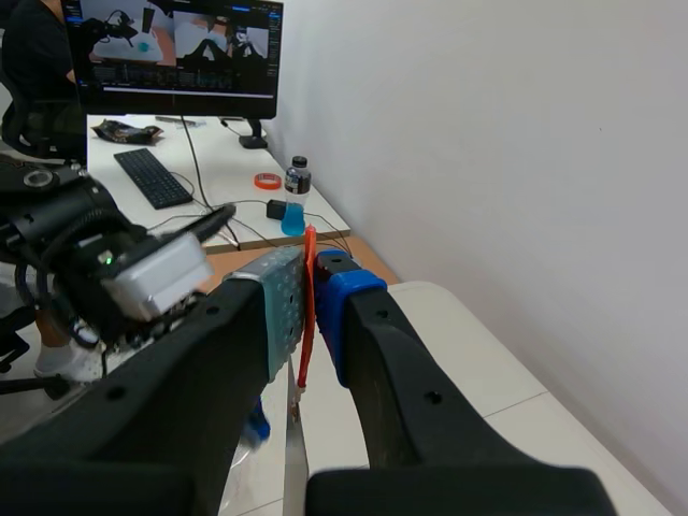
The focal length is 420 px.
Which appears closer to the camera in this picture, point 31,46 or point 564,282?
point 564,282

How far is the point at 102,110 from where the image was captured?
1.264 metres

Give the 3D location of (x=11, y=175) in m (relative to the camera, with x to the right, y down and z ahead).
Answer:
(-0.213, -0.050, 0.261)

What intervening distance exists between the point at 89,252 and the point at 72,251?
1.0 cm

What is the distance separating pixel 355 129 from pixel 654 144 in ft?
2.579

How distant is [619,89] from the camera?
57.9cm

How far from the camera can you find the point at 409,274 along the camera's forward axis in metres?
1.075

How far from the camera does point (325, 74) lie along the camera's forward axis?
4.270 ft

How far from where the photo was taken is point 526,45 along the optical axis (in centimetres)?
69.4

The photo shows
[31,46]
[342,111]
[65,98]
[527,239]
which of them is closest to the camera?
[527,239]

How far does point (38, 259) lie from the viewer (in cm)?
26.1

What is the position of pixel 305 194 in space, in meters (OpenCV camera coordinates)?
(-0.120, -0.167, 1.141)

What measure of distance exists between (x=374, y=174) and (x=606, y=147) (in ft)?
2.047

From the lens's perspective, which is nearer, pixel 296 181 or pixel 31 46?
pixel 296 181

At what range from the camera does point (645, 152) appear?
0.564 metres

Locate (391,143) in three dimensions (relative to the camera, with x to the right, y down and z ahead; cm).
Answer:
(10.5, -28.2, 106.0)

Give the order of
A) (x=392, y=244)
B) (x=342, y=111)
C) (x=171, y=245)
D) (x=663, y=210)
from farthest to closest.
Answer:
1. (x=342, y=111)
2. (x=392, y=244)
3. (x=663, y=210)
4. (x=171, y=245)

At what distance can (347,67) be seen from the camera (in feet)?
3.877

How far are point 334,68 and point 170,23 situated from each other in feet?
1.621

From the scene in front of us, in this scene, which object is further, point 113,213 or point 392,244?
point 392,244

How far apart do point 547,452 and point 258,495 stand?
1.144 ft

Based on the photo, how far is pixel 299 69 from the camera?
4.788 feet

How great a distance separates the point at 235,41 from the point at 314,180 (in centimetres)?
50.0
